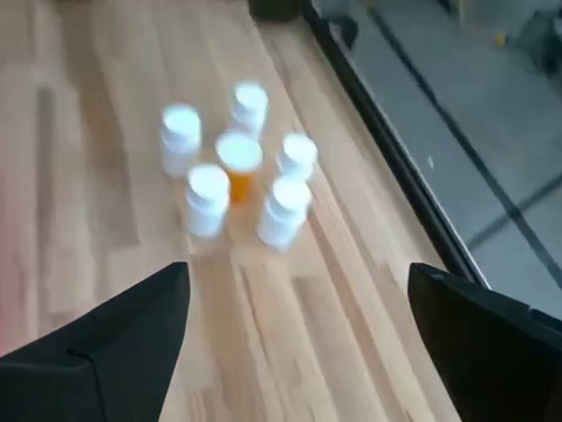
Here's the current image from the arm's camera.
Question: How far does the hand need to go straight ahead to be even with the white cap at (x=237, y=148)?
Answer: Around 26.9 centimetres.

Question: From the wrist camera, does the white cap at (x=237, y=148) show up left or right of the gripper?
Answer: Left.

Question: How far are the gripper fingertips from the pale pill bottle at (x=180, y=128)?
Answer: Around 28.4 centimetres.

